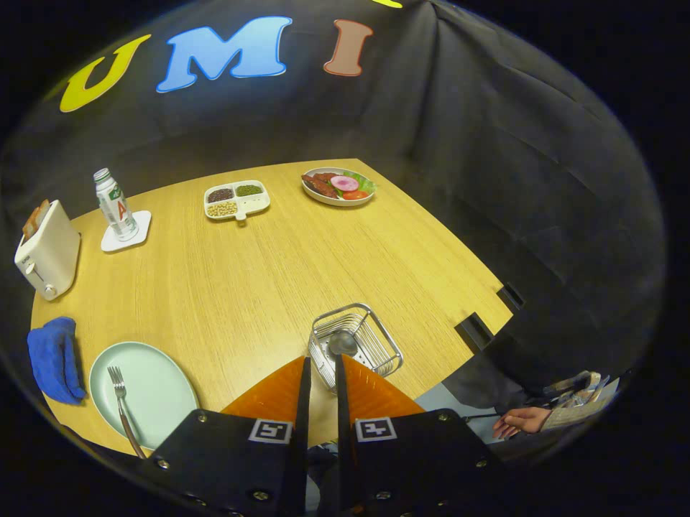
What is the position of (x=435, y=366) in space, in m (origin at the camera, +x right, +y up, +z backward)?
(0.133, -0.174, -0.286)

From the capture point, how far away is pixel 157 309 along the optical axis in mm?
269

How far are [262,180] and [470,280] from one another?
61.1 centimetres

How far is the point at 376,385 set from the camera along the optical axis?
0.327 ft

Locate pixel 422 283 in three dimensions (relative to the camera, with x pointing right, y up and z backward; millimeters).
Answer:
(142, -51, -413)

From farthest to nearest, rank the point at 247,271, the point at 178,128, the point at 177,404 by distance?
the point at 178,128 > the point at 247,271 > the point at 177,404

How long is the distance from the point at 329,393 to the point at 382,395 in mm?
193

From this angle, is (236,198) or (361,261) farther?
(236,198)

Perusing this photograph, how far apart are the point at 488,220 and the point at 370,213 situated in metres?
0.34

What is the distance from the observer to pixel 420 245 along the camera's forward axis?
1.638 feet

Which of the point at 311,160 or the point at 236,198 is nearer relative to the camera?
the point at 236,198

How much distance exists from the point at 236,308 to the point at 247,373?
112mm

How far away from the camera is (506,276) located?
56.7 cm

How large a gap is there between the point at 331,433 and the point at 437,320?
253mm

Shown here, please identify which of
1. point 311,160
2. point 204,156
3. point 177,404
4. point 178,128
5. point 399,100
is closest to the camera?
point 177,404

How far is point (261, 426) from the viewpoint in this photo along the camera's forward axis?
5.7 centimetres

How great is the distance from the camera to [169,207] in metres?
0.46

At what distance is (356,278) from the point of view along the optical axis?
1.296 feet

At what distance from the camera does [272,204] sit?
52.7cm

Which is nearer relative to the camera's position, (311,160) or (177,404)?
(177,404)

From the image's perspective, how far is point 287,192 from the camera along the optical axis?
0.58 m

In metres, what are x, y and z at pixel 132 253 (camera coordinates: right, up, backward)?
(-0.423, 0.019, -0.330)

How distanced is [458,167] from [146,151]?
89.3 cm
